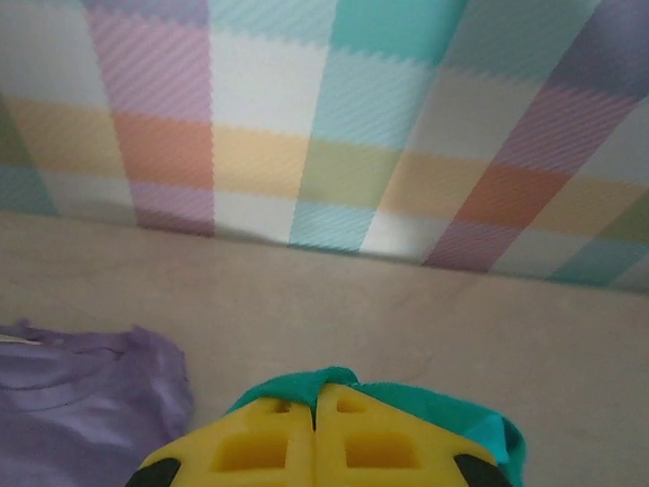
At what distance from the camera does the point at (58,249) appear? A rough figure will do. Spell it out.
Four hundred sixty-four millimetres.

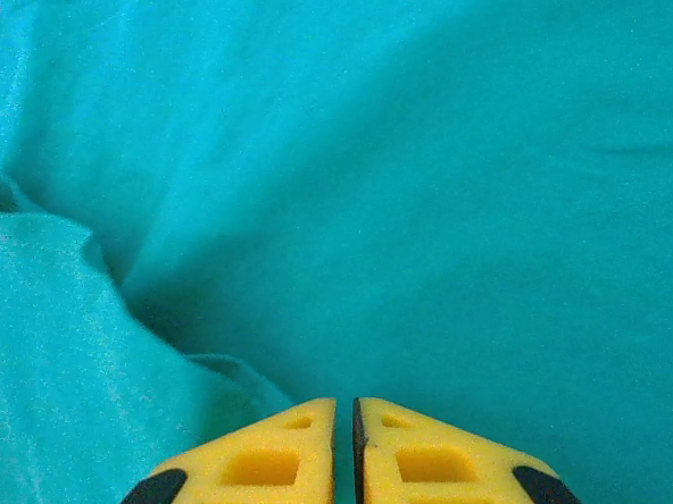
At what distance from the camera does the point at (258,478) appear? A rough figure will do. Spell it out.
Seventy-two millimetres.

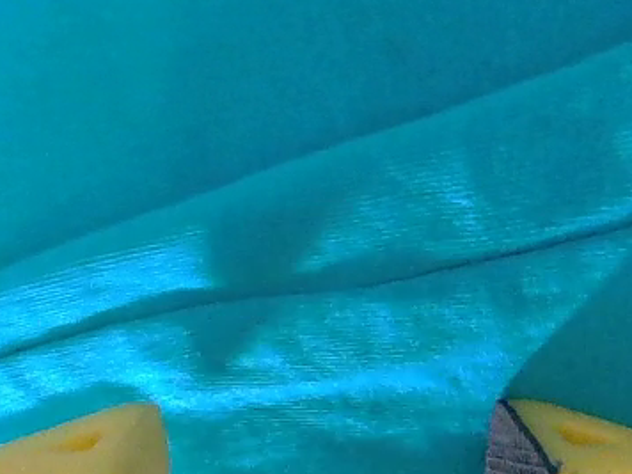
At what distance from the camera does the point at (325,345) appear? A rough figure will do. Spell it out.
Ninety-eight millimetres.

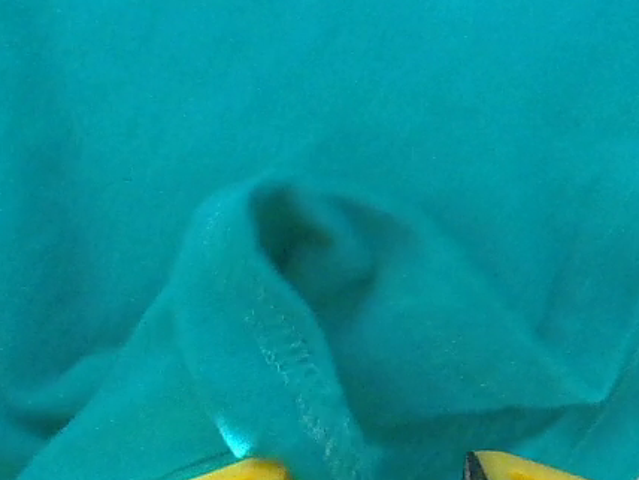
At what distance from the camera does the point at (251,395) appear? A rough figure will do. Spell it out.
Ninety millimetres.

